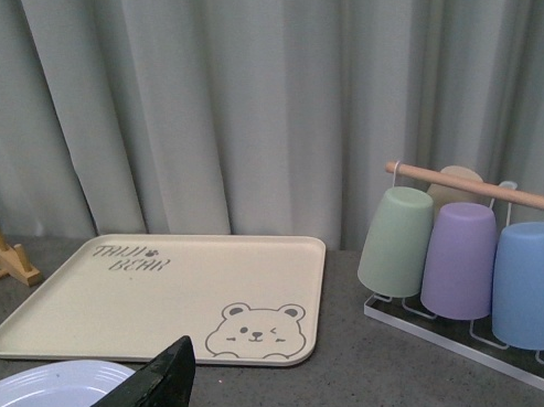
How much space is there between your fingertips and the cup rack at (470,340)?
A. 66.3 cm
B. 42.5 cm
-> B
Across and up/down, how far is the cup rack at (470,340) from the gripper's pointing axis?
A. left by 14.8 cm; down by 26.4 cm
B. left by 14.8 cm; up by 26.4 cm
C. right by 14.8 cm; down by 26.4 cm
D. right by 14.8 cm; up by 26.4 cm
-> C
